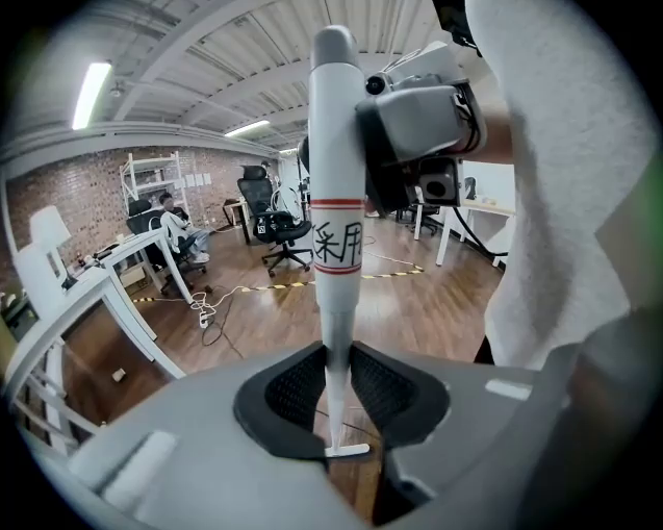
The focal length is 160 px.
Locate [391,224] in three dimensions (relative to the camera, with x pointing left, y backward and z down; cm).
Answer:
(-140.5, -346.4, -94.6)

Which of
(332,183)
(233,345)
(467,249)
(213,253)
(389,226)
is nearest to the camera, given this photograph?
(332,183)

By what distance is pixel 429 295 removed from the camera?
127.3 cm

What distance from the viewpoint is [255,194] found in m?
1.56

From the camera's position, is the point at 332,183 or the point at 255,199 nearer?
the point at 332,183

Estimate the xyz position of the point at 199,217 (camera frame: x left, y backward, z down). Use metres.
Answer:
(3.524, -3.392, -1.261)

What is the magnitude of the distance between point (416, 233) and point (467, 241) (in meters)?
0.99

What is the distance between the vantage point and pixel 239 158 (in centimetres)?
469.7

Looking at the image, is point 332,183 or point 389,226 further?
point 389,226

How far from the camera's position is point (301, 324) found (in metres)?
1.11

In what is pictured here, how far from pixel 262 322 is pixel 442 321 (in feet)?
4.50

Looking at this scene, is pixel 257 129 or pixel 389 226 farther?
pixel 257 129

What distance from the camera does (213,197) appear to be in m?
3.84

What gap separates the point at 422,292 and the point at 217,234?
15.255 ft

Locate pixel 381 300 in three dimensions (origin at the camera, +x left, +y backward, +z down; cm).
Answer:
(-42.0, -127.7, 30.0)

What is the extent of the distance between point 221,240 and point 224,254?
113.9 cm

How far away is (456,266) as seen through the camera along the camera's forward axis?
1.67 metres

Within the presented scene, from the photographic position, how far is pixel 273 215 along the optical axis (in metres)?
1.44

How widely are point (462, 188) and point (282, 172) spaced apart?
681.4cm

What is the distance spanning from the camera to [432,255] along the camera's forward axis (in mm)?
1966

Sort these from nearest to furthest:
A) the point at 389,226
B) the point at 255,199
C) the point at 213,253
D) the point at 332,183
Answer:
the point at 332,183, the point at 255,199, the point at 213,253, the point at 389,226

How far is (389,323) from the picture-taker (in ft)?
3.47

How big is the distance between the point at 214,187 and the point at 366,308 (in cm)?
531.0
